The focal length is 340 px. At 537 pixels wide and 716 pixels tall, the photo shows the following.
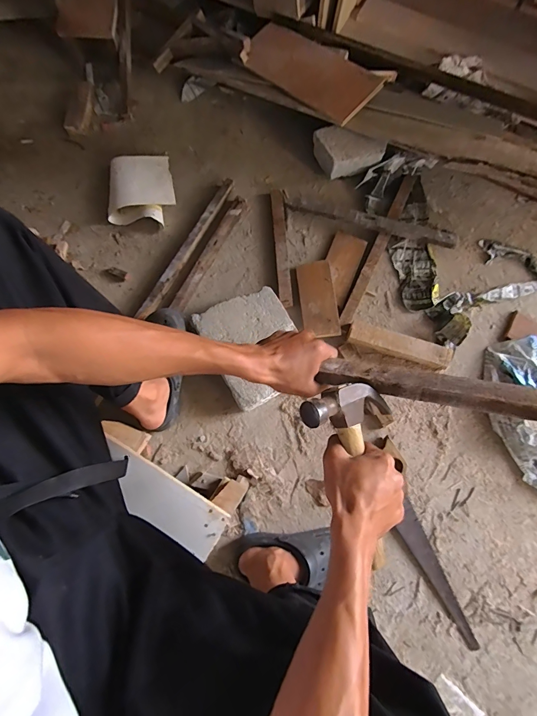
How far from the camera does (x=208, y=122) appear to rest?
1027mm

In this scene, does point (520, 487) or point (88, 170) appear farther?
point (88, 170)

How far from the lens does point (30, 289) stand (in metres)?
0.401

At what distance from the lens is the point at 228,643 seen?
0.366m

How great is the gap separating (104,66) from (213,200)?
1.768 feet

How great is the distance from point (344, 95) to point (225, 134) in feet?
1.138

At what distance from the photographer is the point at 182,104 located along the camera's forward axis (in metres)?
1.044

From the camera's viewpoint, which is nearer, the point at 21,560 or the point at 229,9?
the point at 21,560

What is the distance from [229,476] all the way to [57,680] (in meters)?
0.486

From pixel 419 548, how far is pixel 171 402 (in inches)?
24.12

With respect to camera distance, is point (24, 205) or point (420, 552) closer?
point (420, 552)

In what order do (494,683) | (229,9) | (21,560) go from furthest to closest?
(229,9) → (494,683) → (21,560)

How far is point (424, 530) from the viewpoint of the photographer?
73.9 centimetres

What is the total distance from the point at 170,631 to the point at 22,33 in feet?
5.143

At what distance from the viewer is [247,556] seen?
2.193 feet

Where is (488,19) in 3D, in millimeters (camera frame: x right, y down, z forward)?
(729, -1123, 1142)

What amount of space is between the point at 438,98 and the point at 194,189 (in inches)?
30.93

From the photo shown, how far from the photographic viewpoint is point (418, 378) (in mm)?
414

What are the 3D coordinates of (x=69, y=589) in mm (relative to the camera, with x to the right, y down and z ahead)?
(-198, 230, 342)

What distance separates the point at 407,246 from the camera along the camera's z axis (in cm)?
91.1

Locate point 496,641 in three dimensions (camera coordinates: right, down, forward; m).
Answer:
(0.456, 0.567, 0.689)

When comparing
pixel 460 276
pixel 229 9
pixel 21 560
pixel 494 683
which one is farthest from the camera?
pixel 229 9

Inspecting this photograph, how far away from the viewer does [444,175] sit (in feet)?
3.227
